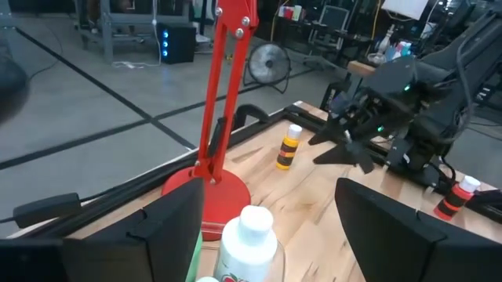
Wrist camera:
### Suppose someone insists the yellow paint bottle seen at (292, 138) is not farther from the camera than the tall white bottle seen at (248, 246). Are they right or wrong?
Wrong.

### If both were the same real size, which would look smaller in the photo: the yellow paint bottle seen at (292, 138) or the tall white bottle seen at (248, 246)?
The yellow paint bottle.

